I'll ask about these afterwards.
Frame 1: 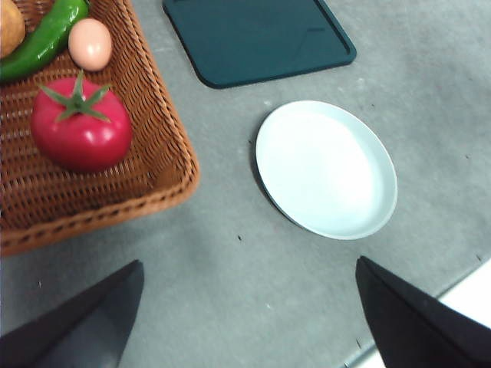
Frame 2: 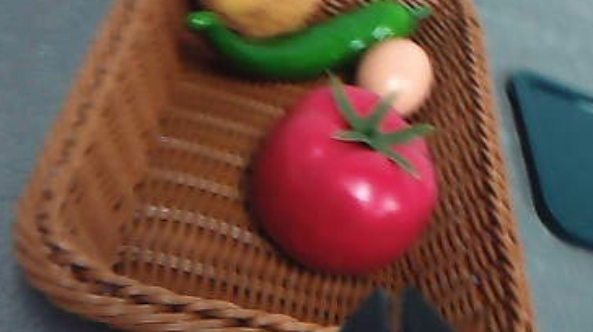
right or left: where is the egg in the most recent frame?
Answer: Right.
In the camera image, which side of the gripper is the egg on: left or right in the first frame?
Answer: Left.
